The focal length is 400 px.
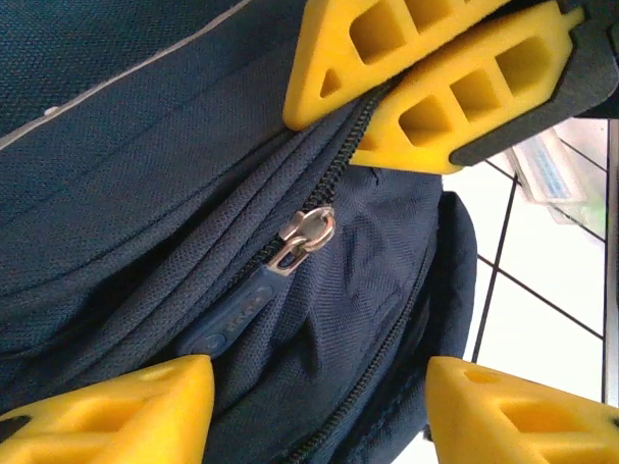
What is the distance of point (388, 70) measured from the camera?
9.1cm

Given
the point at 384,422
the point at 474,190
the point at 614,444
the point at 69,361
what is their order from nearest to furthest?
the point at 614,444 < the point at 69,361 < the point at 384,422 < the point at 474,190

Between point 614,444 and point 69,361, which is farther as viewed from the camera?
point 69,361

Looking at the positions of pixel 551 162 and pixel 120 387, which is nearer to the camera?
pixel 120 387

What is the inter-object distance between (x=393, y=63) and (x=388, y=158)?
0.074 ft

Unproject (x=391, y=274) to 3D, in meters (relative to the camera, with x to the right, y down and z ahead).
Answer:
(0.026, 0.014, 0.131)

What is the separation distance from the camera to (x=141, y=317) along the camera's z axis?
0.08m

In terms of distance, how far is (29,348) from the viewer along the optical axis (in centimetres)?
8.6

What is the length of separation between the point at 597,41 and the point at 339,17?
0.06 metres

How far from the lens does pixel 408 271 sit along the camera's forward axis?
136 millimetres

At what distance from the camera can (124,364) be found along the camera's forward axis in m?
0.08

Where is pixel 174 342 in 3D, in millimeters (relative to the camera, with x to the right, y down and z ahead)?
(-30, 24, 89)

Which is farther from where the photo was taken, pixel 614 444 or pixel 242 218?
pixel 242 218

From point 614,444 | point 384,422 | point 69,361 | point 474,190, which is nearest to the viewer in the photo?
point 614,444

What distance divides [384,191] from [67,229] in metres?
0.09

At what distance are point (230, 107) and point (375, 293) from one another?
0.07m

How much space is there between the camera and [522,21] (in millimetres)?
85

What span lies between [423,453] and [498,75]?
0.20 m

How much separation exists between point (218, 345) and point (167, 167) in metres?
0.04

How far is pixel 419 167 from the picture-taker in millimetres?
103

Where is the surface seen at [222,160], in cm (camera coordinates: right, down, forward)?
(-2.1, -1.7, 9.7)

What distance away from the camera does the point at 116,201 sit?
92 mm

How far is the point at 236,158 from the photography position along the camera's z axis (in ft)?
0.32
